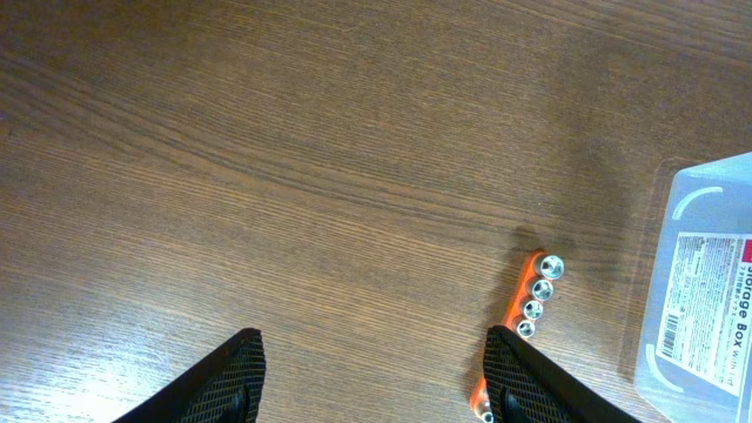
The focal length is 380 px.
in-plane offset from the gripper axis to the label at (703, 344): Right: 17.0 centimetres, down: 7.6 centimetres
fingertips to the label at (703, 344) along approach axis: 7.6 centimetres
